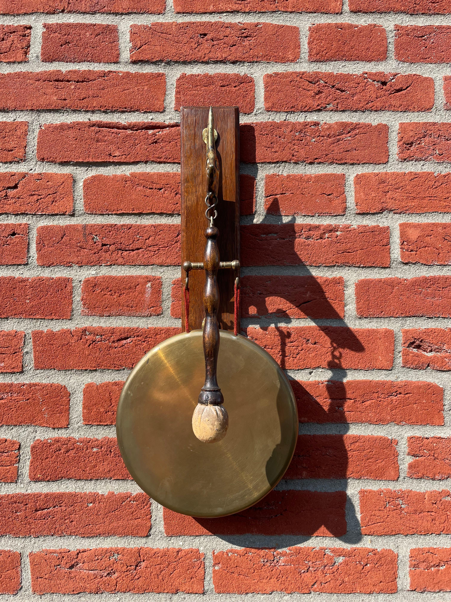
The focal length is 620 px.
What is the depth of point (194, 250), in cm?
72.1
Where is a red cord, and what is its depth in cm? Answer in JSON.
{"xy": [236, 309], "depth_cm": 70.0}
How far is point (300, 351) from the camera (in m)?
0.74
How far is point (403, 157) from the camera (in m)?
0.74
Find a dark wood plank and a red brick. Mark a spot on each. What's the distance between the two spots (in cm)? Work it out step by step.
Dark wood plank: at (198, 206), depth ≈ 72.0 cm
Red brick: at (305, 570), depth ≈ 72.1 cm
Difference in the image plane ≈ 44.0 cm
Depth difference = 72.1 - 72.0 = 0.1 cm
Straight-line distance = sqrt(difference in the image plane^2 + depth difference^2) = sqrt(44.0^2 + 0.1^2) = 44.0 cm
